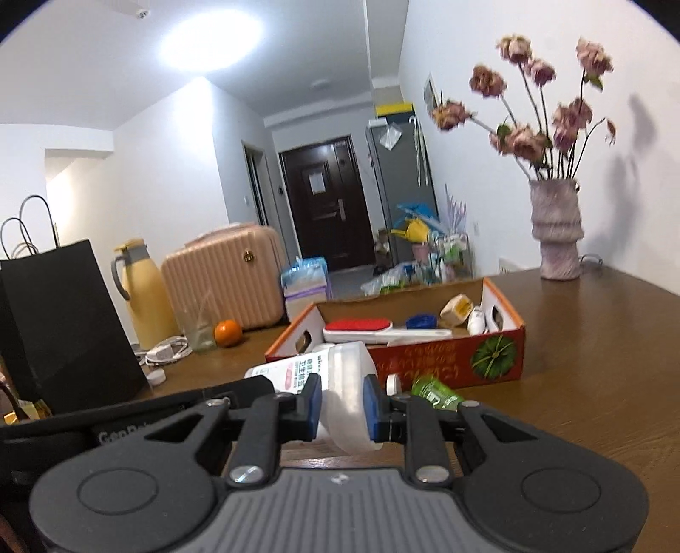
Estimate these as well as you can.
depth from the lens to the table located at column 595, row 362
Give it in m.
0.318
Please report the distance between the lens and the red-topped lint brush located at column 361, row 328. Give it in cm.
54.6
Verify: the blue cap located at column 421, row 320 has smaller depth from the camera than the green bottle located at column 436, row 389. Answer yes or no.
no
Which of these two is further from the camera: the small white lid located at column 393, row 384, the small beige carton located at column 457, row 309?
small beige carton
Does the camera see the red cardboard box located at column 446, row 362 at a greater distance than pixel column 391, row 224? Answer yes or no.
no
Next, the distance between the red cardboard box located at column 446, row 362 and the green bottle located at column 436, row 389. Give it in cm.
4.3
